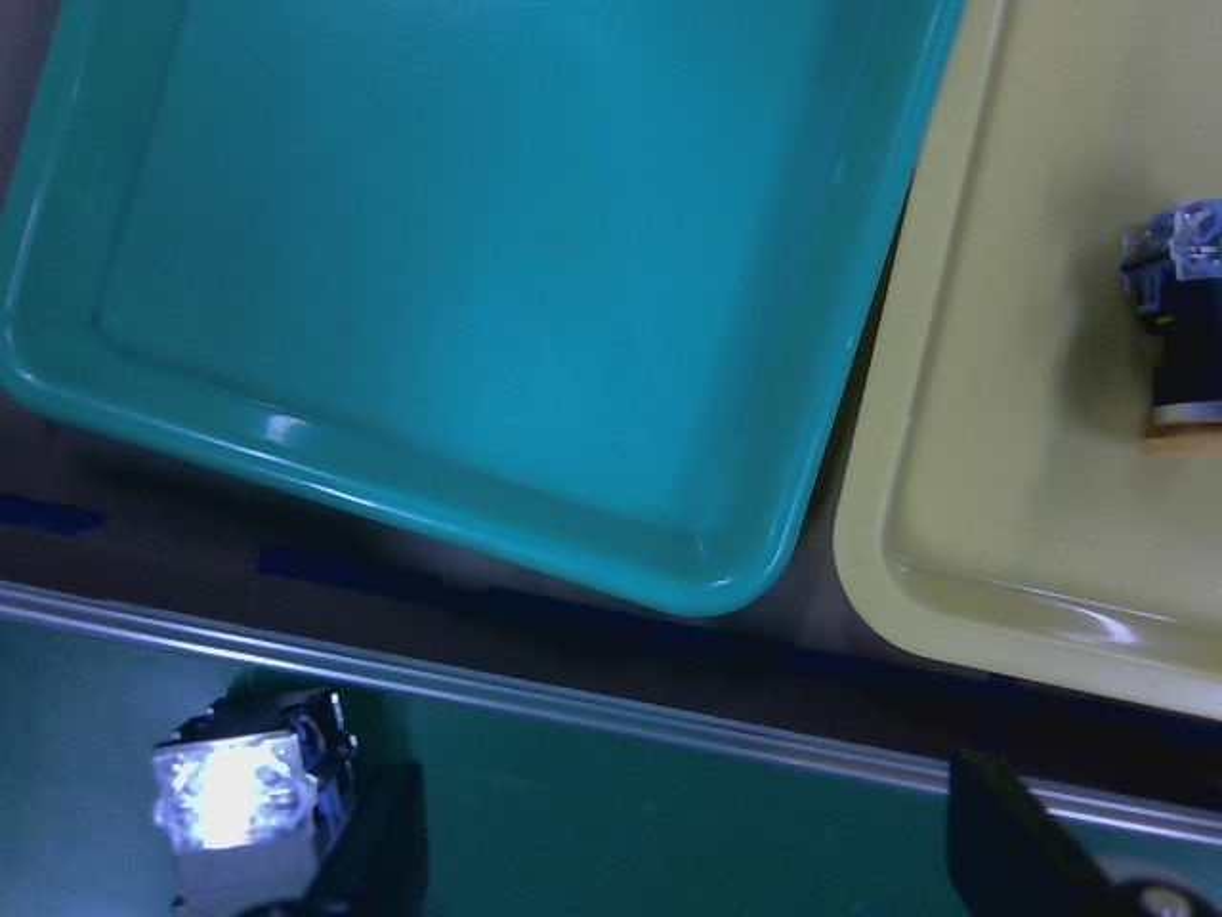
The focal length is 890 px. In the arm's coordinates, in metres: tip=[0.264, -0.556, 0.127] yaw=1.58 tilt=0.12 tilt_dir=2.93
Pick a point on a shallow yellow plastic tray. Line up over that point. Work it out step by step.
Shallow yellow plastic tray: pixel (1016, 539)
Going straight down, the gripper lands at: (642, 638)
Offset right in the picture ≈ 0.123 m
Offset up in the picture ≈ 0.030 m
Picture right, in the arm's axes = (cos(yaw), sin(yaw)) = (cos(1.58), sin(1.58)) = (-0.009, 1.000)
Picture up, in the arm's axes = (-sin(yaw), cos(yaw)) = (-1.000, -0.009)
Move = offset right * picture right + offset up * picture up = 0.123 * (-0.009, 1.000) + 0.030 * (-1.000, -0.009) = (-0.031, 0.123) m
Goal = tip + move = (0.264, -0.556) + (-0.031, 0.123) = (0.233, -0.433) m
Distance to move = sqrt((-0.031)^2 + 0.123^2) = 0.127 m
Lined up to begin with (within 0.02 m)? 0.127 >= 0.02, so no
